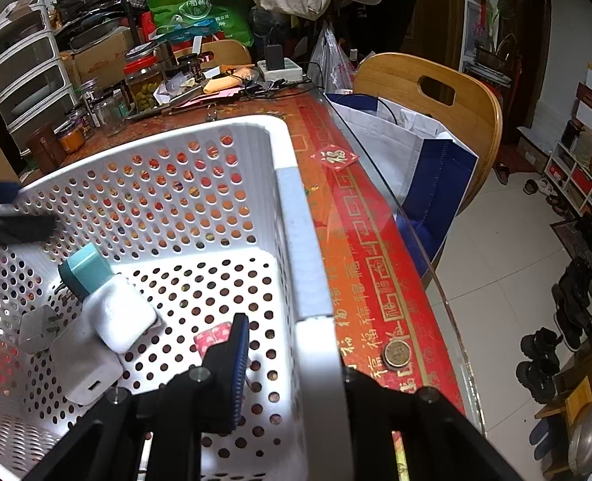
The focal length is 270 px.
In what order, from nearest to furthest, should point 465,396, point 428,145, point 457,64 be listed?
1. point 465,396
2. point 428,145
3. point 457,64

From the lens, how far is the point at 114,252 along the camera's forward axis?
0.224 meters

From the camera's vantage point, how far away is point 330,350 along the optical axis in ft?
0.222

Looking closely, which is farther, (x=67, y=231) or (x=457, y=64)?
(x=457, y=64)

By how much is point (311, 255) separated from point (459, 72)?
563 millimetres

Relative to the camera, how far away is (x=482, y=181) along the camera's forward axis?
1.281ft

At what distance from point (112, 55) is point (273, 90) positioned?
2.487ft

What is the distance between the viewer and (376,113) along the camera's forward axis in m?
0.589

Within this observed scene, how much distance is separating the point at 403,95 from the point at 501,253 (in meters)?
1.107

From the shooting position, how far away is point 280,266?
0.723 feet

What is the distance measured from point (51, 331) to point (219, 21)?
1129mm

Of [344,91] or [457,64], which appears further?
[457,64]

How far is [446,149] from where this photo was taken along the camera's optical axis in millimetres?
420

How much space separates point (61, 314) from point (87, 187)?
0.141 metres

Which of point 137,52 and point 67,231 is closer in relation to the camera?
point 67,231

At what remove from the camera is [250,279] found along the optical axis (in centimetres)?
21.9

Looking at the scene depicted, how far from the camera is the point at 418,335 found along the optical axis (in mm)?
191

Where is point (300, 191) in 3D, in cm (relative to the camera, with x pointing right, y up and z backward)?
(0.2, 2.0, -10.8)

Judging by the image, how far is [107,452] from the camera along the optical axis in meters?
0.038

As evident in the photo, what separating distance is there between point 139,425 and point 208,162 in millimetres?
165

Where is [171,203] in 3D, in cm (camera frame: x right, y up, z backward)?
(-9.8, 3.0, -20.0)

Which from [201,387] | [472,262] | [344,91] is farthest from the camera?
[472,262]

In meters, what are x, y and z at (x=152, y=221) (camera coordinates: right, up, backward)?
(-0.121, 0.017, -0.209)
